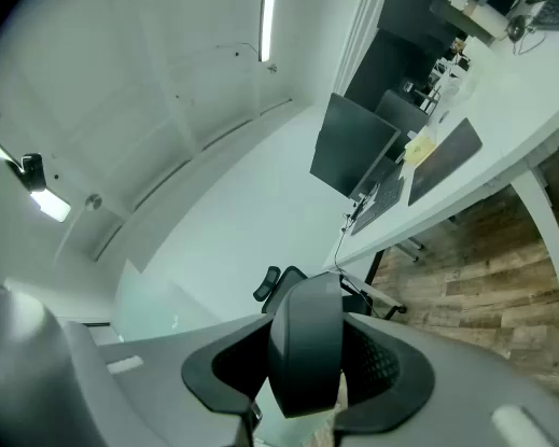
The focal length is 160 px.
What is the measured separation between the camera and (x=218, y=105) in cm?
260.2

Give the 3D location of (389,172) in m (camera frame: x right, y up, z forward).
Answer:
(0.547, 0.272, 0.697)

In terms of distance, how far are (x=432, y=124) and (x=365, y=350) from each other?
2.822 ft

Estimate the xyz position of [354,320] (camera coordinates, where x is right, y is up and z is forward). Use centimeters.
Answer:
(4.4, -5.9, 8.1)

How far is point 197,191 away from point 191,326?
1873 mm

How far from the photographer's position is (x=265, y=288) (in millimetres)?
1450

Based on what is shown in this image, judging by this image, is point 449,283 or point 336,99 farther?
point 449,283

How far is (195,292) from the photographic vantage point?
1.76 metres

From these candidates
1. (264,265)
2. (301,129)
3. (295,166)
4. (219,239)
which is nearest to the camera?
(264,265)

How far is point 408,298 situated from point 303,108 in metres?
4.17

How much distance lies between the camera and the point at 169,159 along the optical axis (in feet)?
8.28

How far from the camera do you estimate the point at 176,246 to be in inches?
80.88

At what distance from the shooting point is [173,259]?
1975 mm

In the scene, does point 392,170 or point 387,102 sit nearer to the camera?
point 387,102

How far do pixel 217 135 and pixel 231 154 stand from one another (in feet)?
2.29

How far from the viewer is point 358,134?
0.60 meters

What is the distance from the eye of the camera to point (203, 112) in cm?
249.0

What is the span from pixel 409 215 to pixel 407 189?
0.527ft

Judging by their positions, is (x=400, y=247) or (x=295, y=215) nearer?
(x=400, y=247)

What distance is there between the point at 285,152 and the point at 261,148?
17.91 inches

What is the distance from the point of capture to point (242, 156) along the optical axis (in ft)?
8.85

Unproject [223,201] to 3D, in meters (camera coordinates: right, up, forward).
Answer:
(-0.797, 0.309, 2.302)

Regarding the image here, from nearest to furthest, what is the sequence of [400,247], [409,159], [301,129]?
[409,159], [400,247], [301,129]
